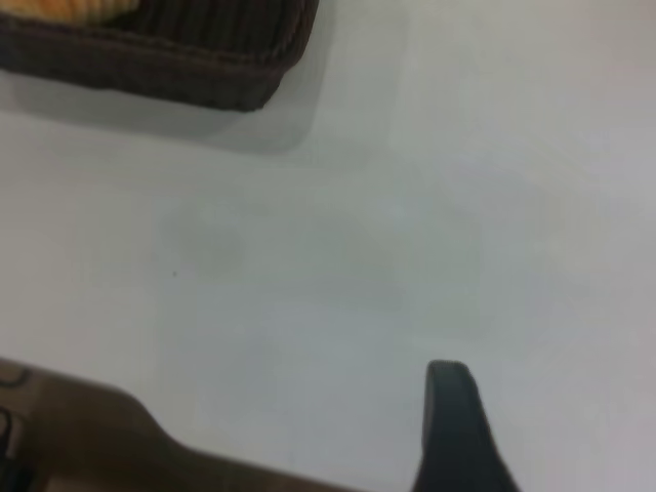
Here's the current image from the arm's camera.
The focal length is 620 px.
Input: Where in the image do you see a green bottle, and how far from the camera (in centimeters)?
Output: not in the image
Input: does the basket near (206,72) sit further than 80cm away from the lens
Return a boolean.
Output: false
